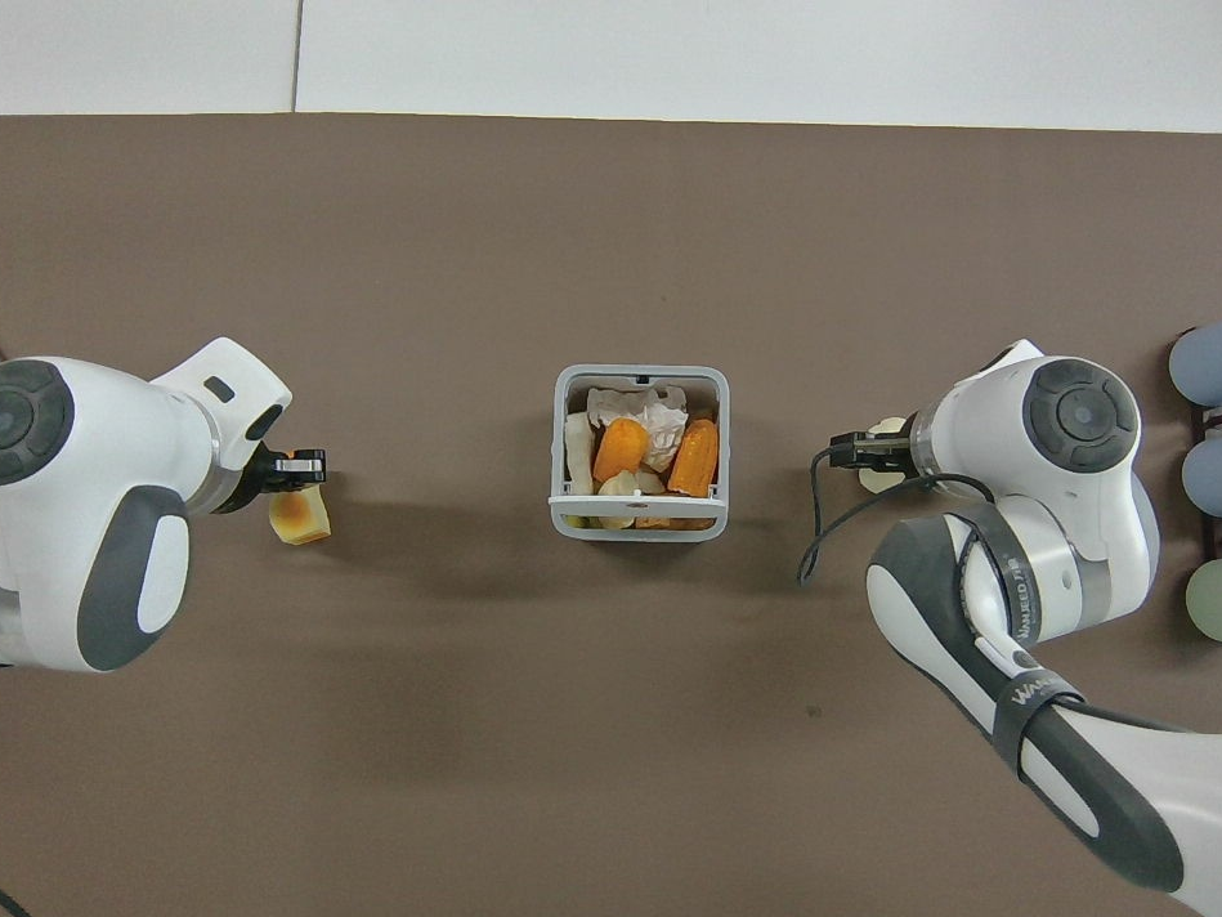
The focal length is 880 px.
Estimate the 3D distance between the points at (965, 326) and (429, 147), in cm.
58.6
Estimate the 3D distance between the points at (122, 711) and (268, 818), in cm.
17.1
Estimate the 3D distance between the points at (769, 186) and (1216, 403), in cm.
49.4
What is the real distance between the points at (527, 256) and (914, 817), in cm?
67.1
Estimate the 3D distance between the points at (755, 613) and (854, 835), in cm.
22.7
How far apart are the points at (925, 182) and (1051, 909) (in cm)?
72.5
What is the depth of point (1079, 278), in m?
0.903
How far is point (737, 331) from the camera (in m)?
0.898
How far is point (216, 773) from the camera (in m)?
0.823
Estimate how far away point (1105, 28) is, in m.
0.957
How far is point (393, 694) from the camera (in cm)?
84.9
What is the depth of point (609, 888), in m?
0.824
